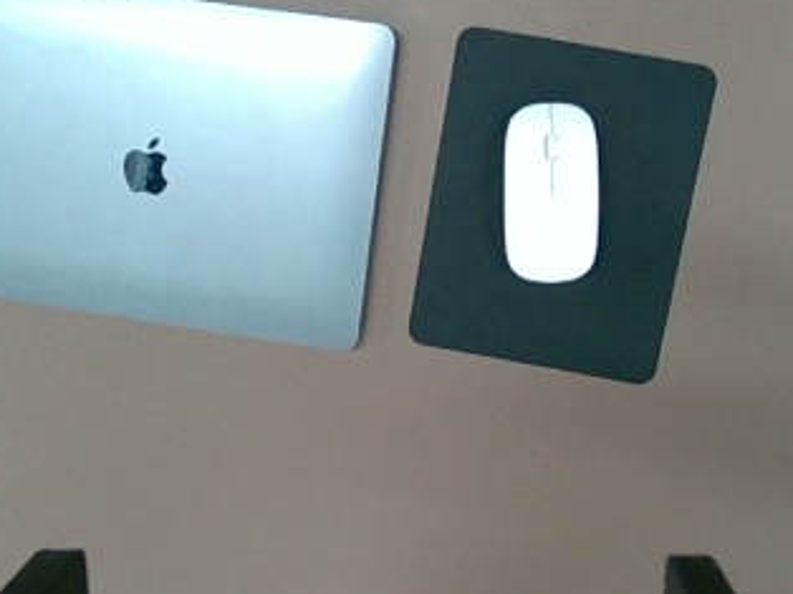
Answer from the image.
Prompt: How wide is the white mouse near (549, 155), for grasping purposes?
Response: about 5.6 cm

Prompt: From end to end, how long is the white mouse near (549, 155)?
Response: about 11.0 cm

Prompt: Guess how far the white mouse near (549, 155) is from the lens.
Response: about 60.1 cm

